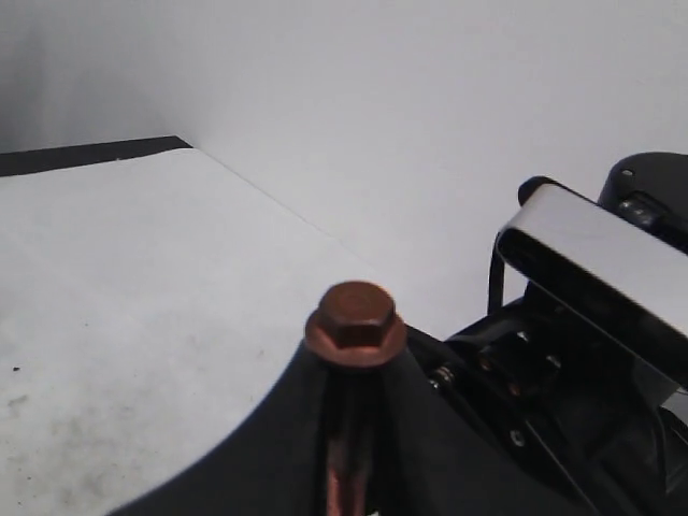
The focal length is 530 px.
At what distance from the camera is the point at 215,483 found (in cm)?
6.4

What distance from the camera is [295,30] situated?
2.357ft

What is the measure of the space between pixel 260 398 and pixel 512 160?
0.406m

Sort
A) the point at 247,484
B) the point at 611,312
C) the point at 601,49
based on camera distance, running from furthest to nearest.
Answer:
the point at 601,49
the point at 611,312
the point at 247,484

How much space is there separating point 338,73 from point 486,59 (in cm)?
19.7

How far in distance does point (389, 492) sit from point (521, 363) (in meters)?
0.095

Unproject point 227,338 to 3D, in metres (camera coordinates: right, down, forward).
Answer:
(-0.115, 0.101, 0.521)

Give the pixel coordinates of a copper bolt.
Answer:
(355, 324)

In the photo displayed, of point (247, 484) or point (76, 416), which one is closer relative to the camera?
point (247, 484)

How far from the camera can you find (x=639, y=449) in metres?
0.180

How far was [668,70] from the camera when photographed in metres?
0.545

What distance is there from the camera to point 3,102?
1.008m

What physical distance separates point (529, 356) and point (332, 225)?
0.631 meters

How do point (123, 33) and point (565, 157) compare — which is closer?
point (565, 157)

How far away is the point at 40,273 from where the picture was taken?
1.602 ft

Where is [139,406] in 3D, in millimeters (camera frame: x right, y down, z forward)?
(-159, 133, 412)

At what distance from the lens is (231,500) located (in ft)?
0.196

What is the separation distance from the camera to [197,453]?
40.1 cm
